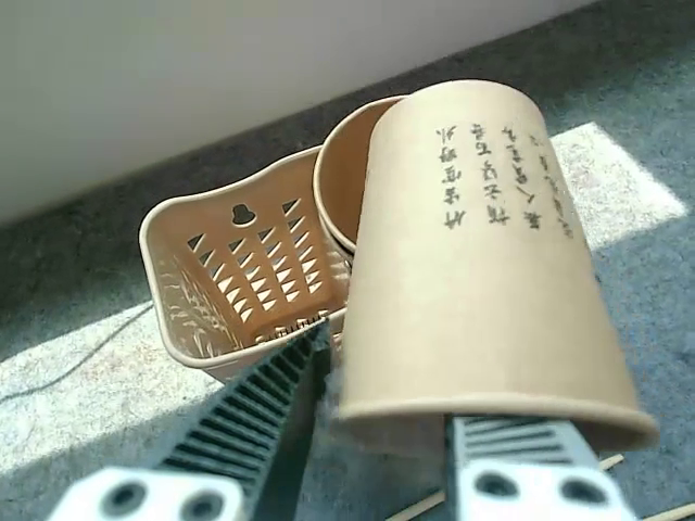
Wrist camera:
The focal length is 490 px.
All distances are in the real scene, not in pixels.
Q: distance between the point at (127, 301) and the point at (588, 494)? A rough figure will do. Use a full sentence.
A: The straight-line distance between the point at (127, 301) and the point at (588, 494) is 34cm.
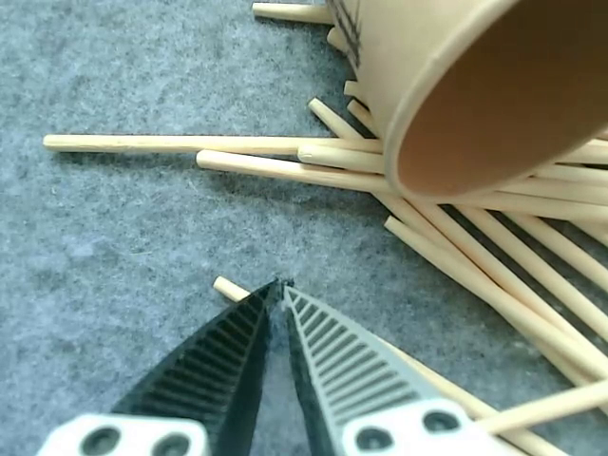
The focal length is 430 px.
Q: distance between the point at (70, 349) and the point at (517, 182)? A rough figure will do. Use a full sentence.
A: The straight-line distance between the point at (70, 349) and the point at (517, 182) is 15cm.
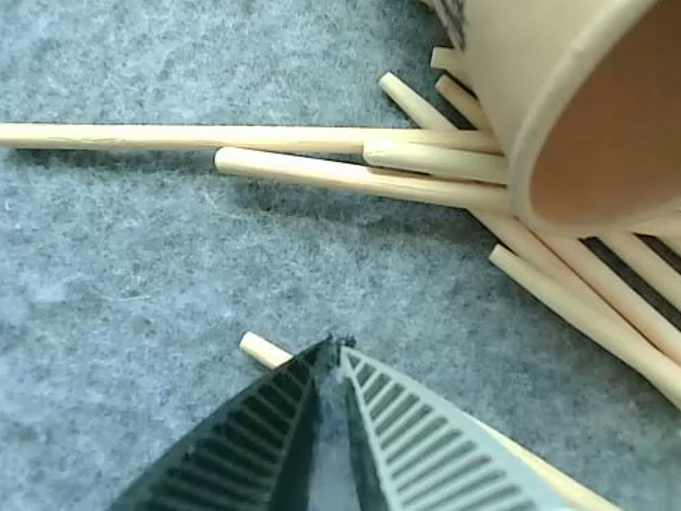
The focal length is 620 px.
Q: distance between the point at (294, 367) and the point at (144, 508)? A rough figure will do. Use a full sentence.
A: The straight-line distance between the point at (294, 367) and the point at (144, 508) is 4cm.
